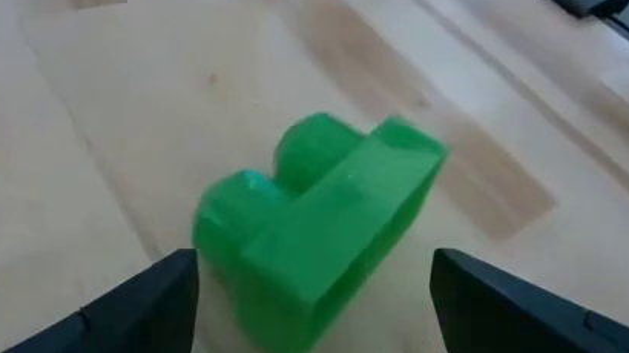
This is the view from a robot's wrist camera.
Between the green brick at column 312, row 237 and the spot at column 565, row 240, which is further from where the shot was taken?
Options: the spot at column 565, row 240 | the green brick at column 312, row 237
the spot at column 565, row 240
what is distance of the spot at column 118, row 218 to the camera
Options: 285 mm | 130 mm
130 mm
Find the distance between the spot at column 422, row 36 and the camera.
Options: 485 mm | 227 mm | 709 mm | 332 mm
227 mm
